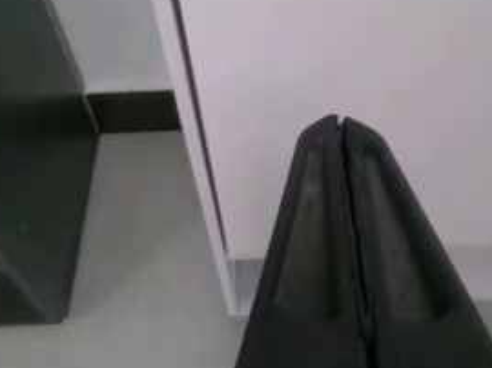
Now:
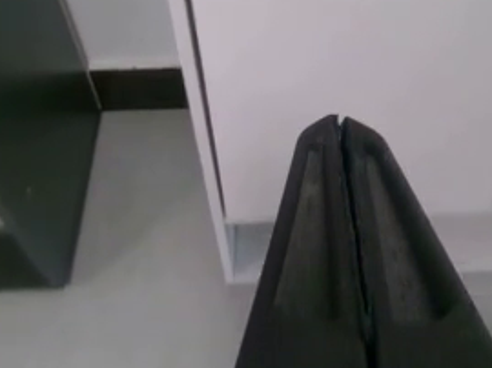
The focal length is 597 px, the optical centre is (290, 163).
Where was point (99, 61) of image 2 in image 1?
[95, 83]
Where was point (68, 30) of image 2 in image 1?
[63, 53]
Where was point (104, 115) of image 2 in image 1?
[102, 138]
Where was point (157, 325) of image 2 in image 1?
[157, 360]
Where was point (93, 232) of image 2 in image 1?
[91, 261]
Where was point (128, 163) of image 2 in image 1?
[126, 188]
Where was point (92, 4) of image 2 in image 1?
[87, 26]
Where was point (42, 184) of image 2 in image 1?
[37, 217]
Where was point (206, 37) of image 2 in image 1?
[206, 75]
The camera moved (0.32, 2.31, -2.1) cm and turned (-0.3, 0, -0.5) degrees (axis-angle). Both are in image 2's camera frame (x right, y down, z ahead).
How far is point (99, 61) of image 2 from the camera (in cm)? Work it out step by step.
Match in image 1: (95, 83)
Lens distortion: small
Without the rotation = (95, 83) rotated by (0.3, 0, 0.5) degrees = (96, 78)
Parallax in y = 78 - 61 = 17 px
Pixels from centre = 78 - 163 = -85 px
Depth = (focal length * move down - pixels from centre * move ahead) / parallax = (597 * 2.31 - (-85) * (-2.1)) / 17 = (1379.07 - 178.5) / 17 = 1200.57 / 17 = 70.6 cm
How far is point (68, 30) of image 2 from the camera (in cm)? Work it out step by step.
Match in image 1: (63, 53)
Lens distortion: small
Without the rotation = (63, 53) rotated by (0.3, 0, 0.5) degrees = (64, 48)
Parallax in y = 48 - 30 = 18 px
Pixels from centre = 48 - 163 = -115 px
Depth = (focal length * move down - pixels from centre * move ahead) / parallax = (597 * 2.31 - (-115) * (-2.1)) / 18 = (1379.07 - 241.5) / 18 = 1137.57 / 18 = 63.2 cm
